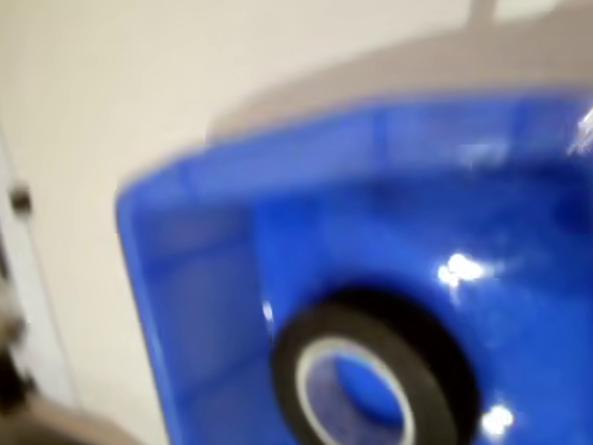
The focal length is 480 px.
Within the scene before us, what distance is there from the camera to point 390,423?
17.2 centimetres

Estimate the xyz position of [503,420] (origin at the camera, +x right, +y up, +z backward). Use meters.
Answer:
(0.065, -0.062, -0.152)

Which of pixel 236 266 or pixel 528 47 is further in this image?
pixel 236 266

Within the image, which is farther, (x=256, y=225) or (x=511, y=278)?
(x=256, y=225)

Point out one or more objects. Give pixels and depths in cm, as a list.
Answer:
- dropped roll [374, 391]: 17.5 cm

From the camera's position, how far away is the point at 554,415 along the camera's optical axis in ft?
0.467

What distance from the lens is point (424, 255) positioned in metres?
0.151

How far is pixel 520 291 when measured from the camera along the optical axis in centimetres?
13.7

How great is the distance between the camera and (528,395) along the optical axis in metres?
0.145

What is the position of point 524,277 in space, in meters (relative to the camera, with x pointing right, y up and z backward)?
(0.063, -0.015, -0.135)

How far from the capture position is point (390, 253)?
0.519 feet

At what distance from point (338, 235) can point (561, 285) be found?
69 mm

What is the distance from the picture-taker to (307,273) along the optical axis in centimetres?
18.2

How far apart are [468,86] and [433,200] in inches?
1.31

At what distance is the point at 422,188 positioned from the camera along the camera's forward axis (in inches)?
5.69

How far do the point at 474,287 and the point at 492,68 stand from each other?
6.2cm
